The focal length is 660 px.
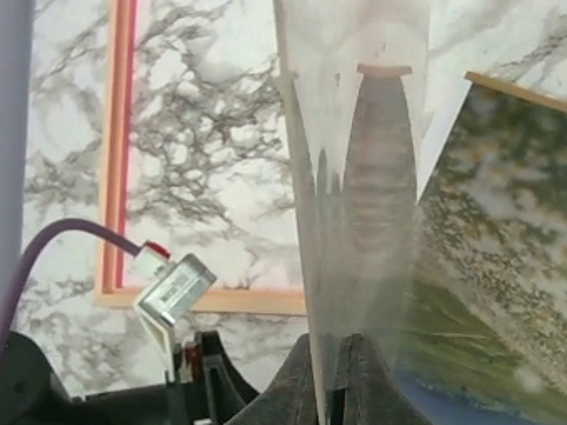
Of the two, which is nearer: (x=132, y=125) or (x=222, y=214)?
(x=222, y=214)

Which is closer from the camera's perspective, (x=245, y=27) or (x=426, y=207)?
(x=426, y=207)

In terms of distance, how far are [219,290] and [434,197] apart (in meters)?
0.244

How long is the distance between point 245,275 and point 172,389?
0.767 ft

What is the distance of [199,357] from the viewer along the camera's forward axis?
40.6 centimetres

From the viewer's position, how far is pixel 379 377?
0.108 m

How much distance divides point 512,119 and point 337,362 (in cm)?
38.5

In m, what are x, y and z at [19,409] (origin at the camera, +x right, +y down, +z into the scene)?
(-0.127, 0.096, 0.327)

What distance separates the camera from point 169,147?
70.9cm

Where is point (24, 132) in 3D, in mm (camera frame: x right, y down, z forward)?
(-350, -107, 953)

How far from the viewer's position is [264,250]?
1.987ft

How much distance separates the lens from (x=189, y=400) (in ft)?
1.265

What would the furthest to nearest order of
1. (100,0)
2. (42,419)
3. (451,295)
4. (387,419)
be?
(100,0)
(451,295)
(42,419)
(387,419)

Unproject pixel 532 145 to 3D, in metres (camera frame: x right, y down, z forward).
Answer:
(0.175, -0.047, 0.447)

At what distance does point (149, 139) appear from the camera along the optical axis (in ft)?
2.400

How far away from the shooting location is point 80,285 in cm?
78.2

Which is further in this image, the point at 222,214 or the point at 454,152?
the point at 222,214

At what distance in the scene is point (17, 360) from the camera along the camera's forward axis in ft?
1.125

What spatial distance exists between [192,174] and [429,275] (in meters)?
0.294

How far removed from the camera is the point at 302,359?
0.399ft

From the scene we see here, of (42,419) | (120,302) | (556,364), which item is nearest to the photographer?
(42,419)

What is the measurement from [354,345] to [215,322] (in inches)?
20.43

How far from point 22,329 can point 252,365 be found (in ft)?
1.275
